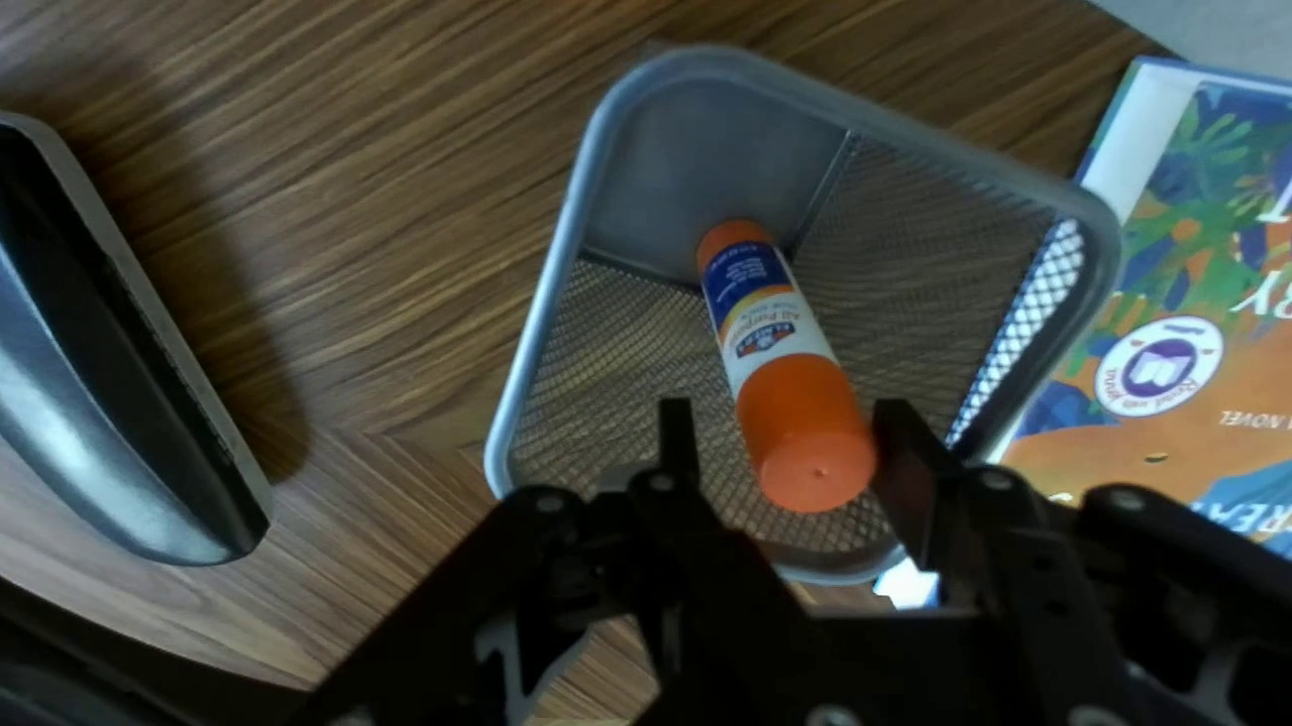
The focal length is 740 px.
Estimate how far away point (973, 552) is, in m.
0.108
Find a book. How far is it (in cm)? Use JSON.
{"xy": [1159, 411], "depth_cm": 24.5}
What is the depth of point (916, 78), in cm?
21.6
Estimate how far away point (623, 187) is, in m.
0.226
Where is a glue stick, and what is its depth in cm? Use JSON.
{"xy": [810, 440], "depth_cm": 15.5}
